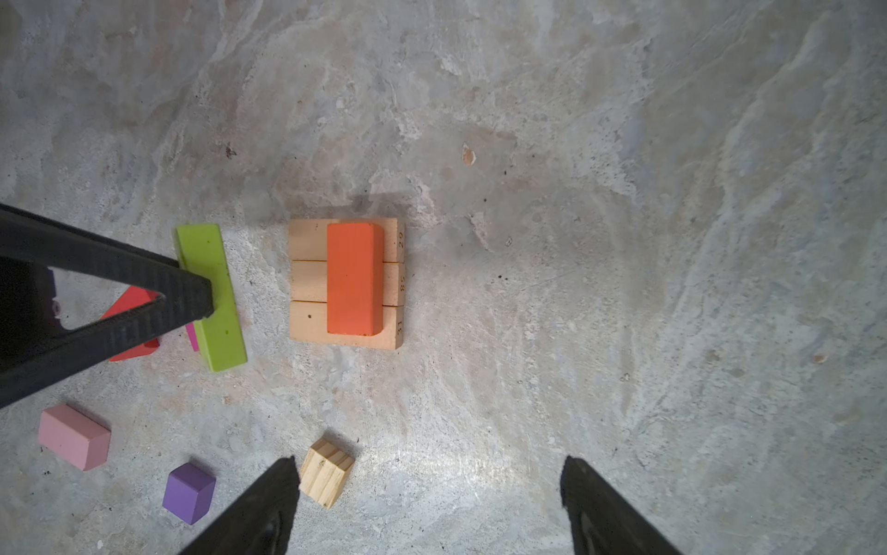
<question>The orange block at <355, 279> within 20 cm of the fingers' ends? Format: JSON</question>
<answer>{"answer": true}</answer>
